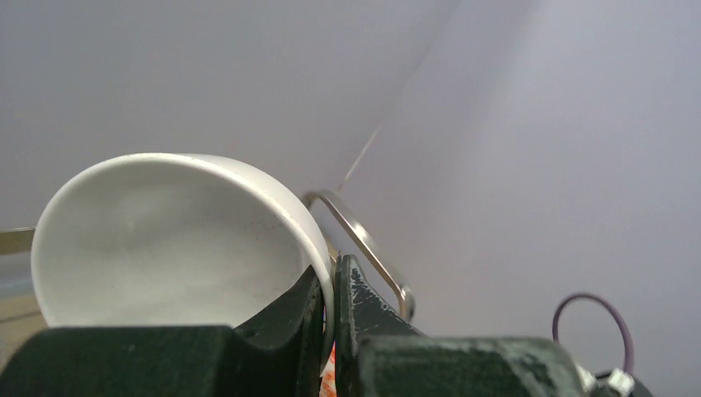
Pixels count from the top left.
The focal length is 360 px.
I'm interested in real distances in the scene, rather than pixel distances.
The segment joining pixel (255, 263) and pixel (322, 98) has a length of 24.3 inches.
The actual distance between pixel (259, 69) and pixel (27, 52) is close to 11.3 inches.
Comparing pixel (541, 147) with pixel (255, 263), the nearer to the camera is pixel (255, 263).
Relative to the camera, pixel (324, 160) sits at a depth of 35.2 inches.
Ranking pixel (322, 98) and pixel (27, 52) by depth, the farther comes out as pixel (322, 98).
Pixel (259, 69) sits 23.0 inches from the camera.
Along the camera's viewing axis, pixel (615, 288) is 26.0 inches out.
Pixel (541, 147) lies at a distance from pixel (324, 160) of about 19.3 inches.
